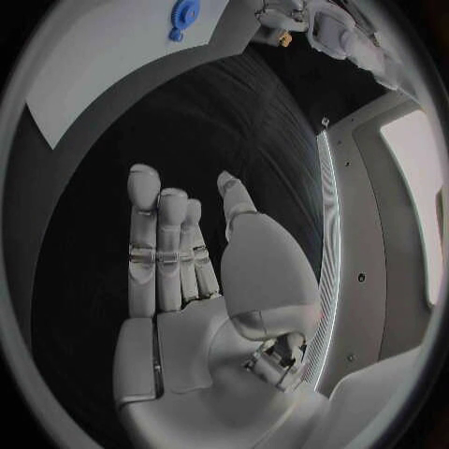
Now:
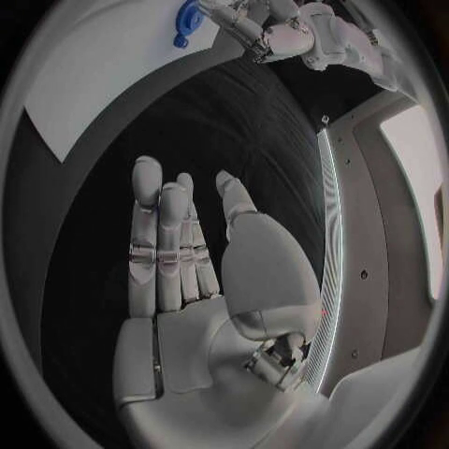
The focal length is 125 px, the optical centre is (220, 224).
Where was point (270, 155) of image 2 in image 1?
[269, 154]
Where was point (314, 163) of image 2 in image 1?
[313, 164]
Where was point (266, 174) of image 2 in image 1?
[264, 173]
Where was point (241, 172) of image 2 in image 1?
[240, 170]
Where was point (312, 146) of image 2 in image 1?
[312, 147]
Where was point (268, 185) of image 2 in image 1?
[267, 184]
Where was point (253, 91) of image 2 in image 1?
[253, 90]
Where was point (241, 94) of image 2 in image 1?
[241, 93]
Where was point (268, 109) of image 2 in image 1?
[268, 109]
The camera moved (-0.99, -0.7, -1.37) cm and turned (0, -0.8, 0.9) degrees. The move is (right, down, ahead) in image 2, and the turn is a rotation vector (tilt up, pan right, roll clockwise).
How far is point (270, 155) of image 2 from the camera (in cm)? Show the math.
Same point in image 1: (269, 154)
Lens distortion: too large to triangulate
Estimated depth ≈ 96.6 cm
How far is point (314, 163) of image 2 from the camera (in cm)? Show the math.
Same point in image 1: (313, 164)
Lens distortion: too large to triangulate
Estimated depth ≈ 163.3 cm
